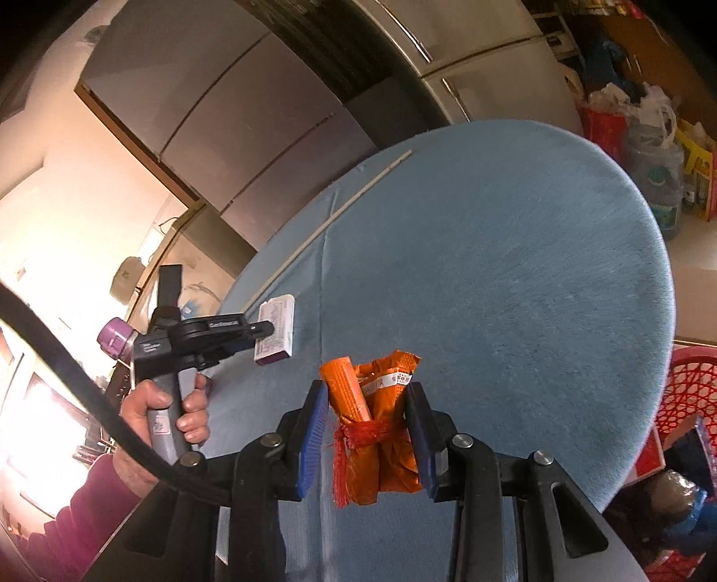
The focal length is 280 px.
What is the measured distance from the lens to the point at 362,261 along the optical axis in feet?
1.138

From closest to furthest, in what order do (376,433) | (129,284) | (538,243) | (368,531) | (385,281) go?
(376,433), (368,531), (538,243), (385,281), (129,284)

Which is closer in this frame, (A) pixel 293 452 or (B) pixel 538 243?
(A) pixel 293 452

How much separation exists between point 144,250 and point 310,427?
89.60 inches

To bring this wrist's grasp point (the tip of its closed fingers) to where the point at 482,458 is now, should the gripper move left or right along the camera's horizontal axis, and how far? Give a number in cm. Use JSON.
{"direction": "right", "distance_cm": 3.3}

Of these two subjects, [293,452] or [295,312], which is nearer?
[293,452]

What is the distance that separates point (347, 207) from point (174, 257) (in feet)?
3.116

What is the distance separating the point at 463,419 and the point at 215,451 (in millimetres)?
327

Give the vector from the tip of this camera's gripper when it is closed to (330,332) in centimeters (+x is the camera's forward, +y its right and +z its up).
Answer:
(16.7, -3.6, 1.6)

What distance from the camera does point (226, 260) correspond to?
3.586 feet

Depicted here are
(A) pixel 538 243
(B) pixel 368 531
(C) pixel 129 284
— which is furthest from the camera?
(C) pixel 129 284

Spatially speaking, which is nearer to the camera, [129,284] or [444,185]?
[444,185]

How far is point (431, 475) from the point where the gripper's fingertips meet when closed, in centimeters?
6.6

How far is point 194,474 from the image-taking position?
0.192 ft

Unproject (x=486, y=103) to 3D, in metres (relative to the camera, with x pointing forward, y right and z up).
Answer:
(0.592, 0.381, 0.650)

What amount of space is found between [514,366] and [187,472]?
0.179 meters

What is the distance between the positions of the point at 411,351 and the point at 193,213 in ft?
4.035

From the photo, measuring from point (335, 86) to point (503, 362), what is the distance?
152.7 centimetres

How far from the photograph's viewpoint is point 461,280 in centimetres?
22.8

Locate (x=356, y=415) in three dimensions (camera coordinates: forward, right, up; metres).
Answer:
(0.108, -0.003, -0.042)

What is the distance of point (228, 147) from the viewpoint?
670 mm

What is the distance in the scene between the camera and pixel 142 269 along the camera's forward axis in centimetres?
124.6

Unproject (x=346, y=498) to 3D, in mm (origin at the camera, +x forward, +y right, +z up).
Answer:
(100, -7, -81)

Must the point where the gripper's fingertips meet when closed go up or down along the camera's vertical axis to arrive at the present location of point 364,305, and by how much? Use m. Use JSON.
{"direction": "up", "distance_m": 0.045}

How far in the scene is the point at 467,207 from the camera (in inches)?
11.12

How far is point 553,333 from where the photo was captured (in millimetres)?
149

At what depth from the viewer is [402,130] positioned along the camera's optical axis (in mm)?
1214
